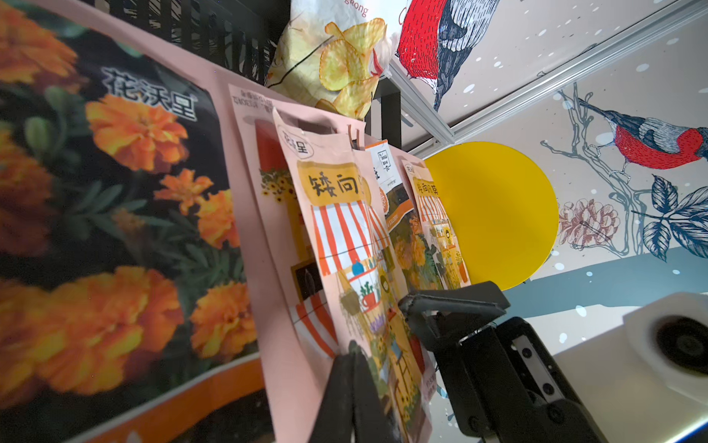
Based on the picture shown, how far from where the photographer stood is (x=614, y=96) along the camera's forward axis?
0.576 meters

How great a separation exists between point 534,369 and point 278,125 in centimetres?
20.3

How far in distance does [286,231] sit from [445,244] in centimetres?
24.7

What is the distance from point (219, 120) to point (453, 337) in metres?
0.195

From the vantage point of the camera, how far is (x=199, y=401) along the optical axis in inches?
3.05

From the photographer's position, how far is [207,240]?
9.2 centimetres

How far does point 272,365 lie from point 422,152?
2.560 feet

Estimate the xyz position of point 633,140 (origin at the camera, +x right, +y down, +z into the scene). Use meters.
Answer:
(0.604, -0.164, 0.562)

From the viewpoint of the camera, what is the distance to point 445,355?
0.636 feet

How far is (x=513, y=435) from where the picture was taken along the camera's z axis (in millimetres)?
152

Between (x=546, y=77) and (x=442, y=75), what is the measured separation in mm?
296

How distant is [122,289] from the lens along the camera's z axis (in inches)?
2.73

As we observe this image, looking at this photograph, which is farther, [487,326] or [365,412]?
[487,326]

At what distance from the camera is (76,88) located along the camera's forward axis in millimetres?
75

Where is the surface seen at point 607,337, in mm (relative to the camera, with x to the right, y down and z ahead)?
(139, 59, 144)

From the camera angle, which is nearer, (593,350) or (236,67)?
(593,350)

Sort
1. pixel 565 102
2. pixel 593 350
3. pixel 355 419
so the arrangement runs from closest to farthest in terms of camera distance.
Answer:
pixel 355 419 < pixel 593 350 < pixel 565 102

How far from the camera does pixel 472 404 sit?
0.167 m

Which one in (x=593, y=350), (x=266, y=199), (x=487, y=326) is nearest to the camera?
(x=266, y=199)

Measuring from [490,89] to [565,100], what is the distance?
18.0 cm

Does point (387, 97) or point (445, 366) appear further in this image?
point (387, 97)

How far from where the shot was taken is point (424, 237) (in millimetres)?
270

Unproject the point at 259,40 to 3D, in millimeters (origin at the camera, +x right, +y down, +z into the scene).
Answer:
(-93, -167, 250)
